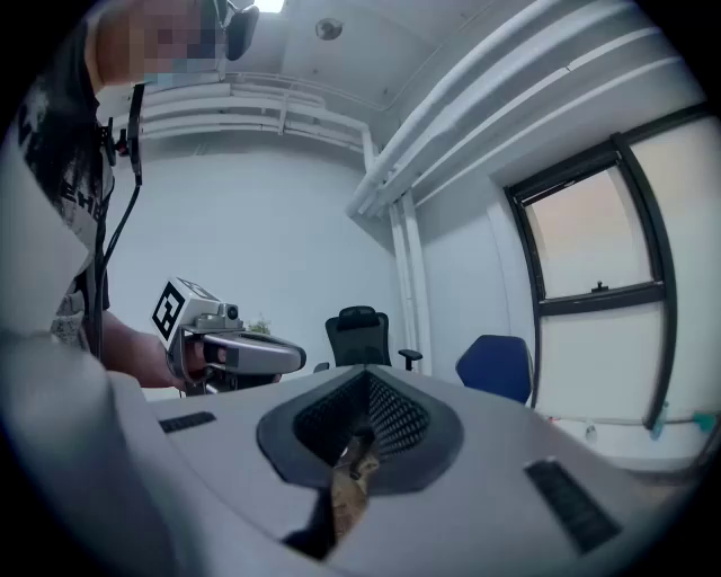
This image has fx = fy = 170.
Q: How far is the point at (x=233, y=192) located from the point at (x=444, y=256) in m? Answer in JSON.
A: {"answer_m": 1.94}
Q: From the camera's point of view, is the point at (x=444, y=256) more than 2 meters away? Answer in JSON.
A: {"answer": false}
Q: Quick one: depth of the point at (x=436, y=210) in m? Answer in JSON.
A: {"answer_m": 1.31}
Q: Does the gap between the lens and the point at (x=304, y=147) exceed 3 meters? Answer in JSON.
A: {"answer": false}
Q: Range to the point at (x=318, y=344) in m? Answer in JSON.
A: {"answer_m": 1.38}
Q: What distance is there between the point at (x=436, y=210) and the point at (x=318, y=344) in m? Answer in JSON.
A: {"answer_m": 1.53}
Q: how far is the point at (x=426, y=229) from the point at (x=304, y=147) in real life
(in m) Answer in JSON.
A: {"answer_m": 1.64}
